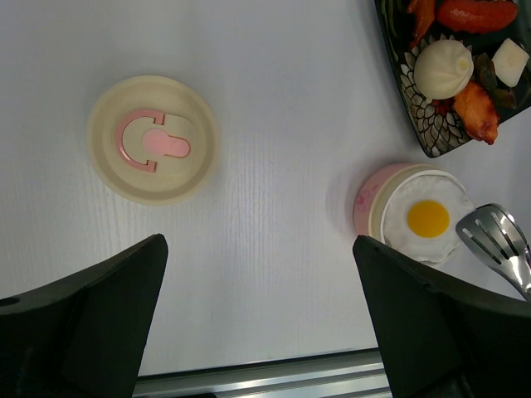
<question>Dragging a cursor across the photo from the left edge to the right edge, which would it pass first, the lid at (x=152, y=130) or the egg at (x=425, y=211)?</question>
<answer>the lid</answer>
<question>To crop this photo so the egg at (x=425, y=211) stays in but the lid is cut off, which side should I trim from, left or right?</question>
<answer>left</answer>
